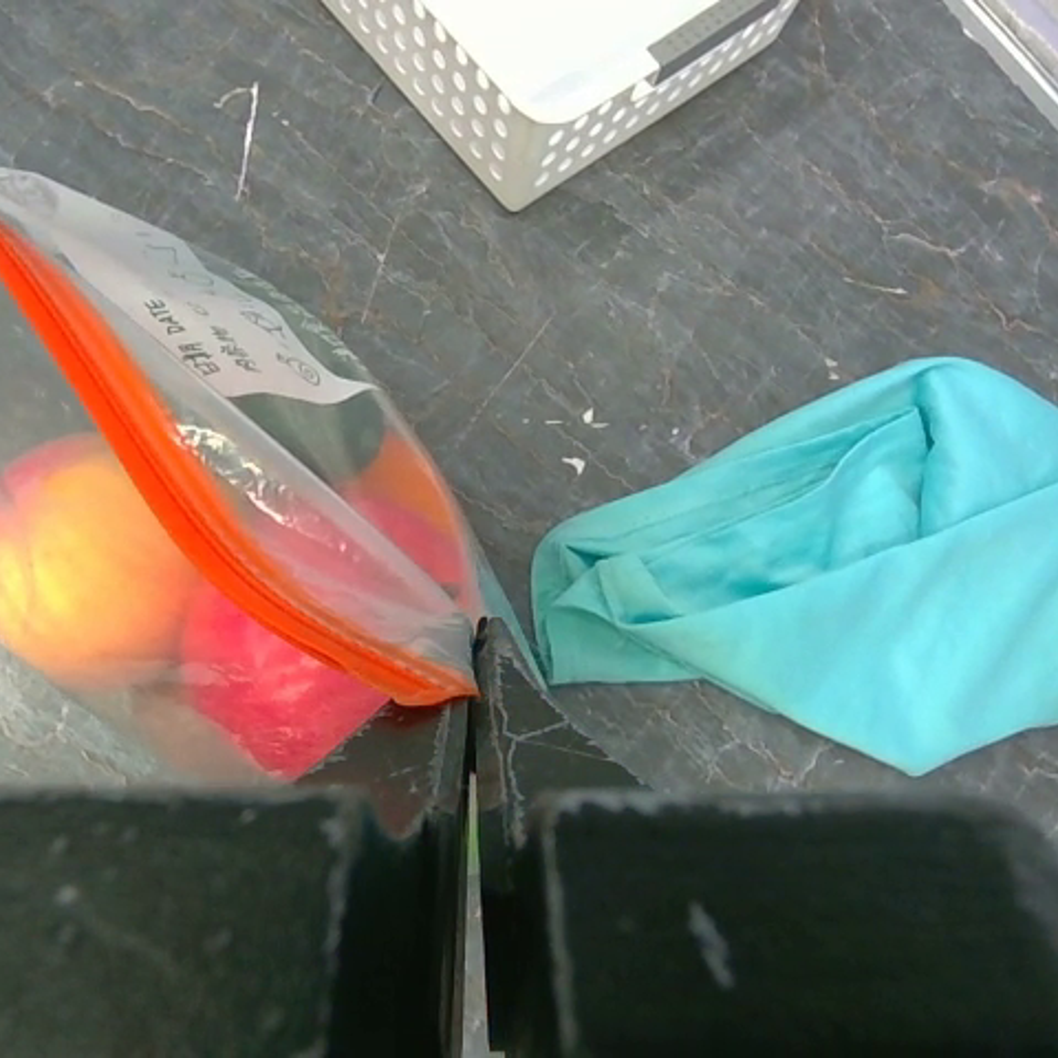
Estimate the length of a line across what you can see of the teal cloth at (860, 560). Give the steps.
Real size ≈ 16.5 cm
Edges: (860, 382), (860, 750)
Size in the image = 750 - 382 = 368 px
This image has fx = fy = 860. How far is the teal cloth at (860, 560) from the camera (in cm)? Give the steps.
Distance from the camera = focal length * real size / size in the image = 860 * 16.5 / 368 = 38.6 cm
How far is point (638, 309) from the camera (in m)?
0.425
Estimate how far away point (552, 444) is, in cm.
40.3
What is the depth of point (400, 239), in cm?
42.1
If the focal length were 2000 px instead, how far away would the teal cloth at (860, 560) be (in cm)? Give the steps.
Distance from the camera = focal length * real size / size in the image = 2000 * 16.5 / 368 = 89.7 cm
